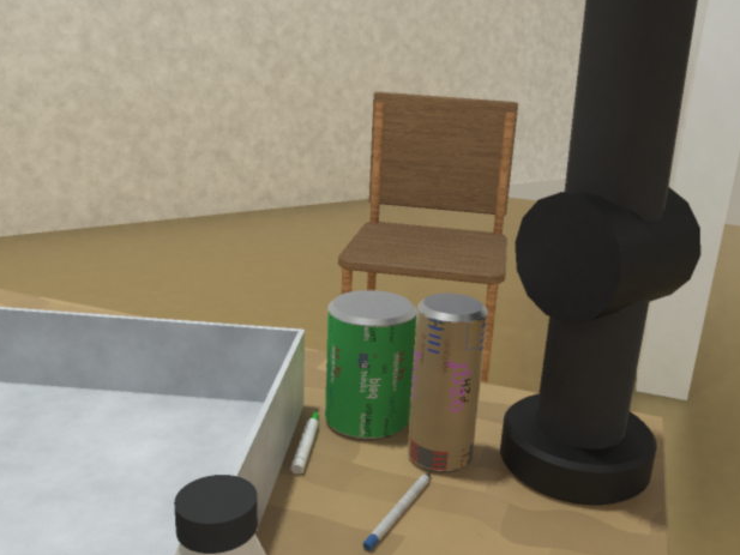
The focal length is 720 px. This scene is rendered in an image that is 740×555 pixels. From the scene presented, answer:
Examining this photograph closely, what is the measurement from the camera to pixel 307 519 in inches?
19.93

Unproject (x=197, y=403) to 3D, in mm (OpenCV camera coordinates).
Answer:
(-153, 112, 650)

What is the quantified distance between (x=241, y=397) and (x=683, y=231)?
396 mm

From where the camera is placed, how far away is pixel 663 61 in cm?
45.3

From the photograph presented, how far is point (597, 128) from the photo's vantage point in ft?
1.56

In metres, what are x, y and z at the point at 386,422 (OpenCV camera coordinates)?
(0.014, 0.121, 0.600)

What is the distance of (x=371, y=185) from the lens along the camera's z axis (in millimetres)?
2205

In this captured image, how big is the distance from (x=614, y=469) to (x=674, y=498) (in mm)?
1367

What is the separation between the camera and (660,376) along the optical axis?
2184mm

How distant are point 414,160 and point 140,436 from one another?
1.66 metres

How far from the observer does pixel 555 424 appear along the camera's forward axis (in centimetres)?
54.8

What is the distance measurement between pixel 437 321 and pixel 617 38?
0.736 feet

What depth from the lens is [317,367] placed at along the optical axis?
73.4 cm

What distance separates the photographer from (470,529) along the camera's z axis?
0.50 meters

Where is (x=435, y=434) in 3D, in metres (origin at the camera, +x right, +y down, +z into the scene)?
(0.051, 0.120, 0.551)

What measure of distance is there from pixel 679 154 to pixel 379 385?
5.675ft

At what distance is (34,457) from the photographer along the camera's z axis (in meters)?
0.56

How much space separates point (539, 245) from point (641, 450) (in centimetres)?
17.9
